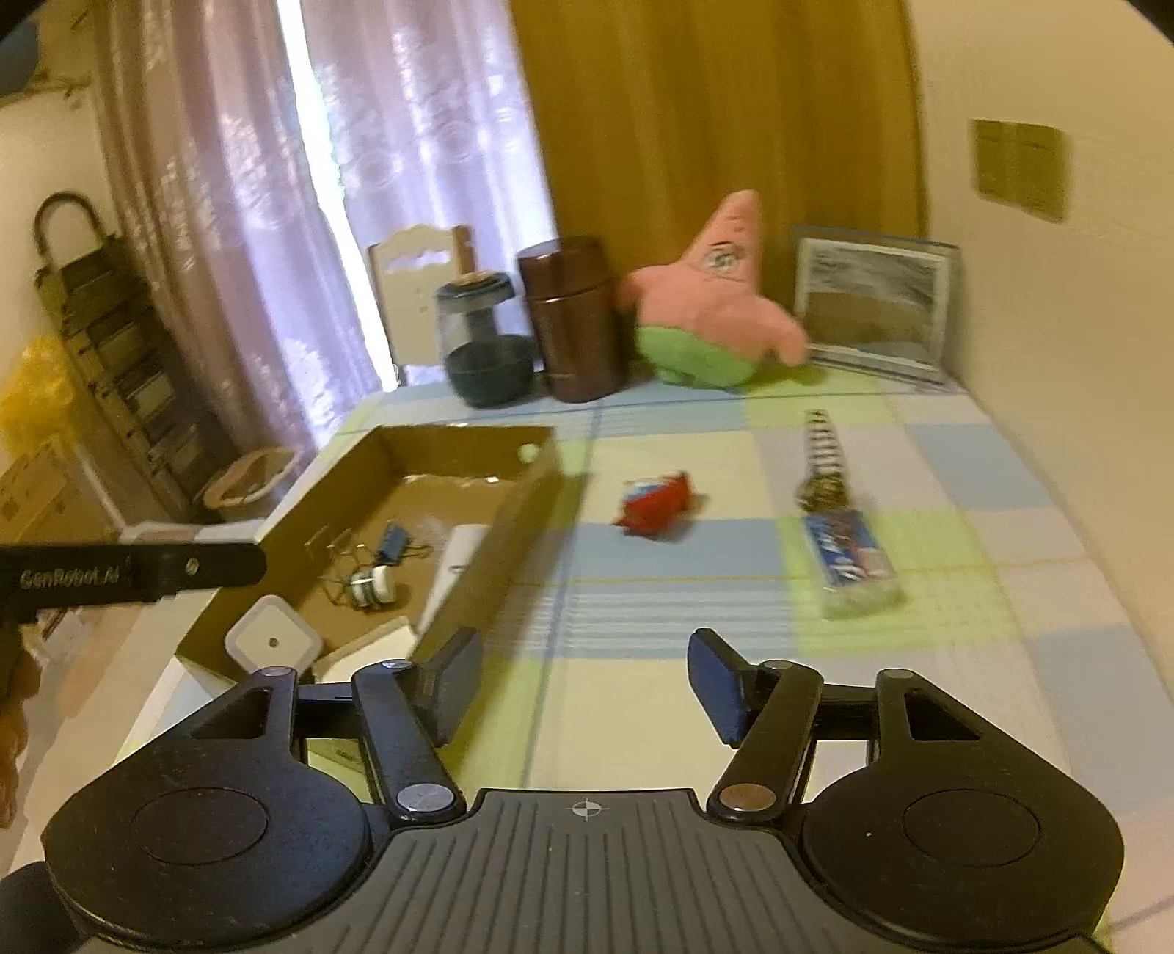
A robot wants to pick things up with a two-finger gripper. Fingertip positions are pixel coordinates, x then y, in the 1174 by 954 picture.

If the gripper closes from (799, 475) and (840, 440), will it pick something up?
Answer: Yes

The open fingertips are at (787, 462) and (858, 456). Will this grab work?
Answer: Yes

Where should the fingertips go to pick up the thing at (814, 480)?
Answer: [[792, 540], [877, 526]]

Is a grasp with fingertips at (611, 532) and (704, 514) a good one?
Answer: No

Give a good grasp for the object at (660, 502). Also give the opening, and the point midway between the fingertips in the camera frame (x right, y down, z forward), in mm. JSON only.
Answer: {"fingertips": [[610, 523], [700, 504]], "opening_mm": 78, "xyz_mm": [60, 5, 456]}

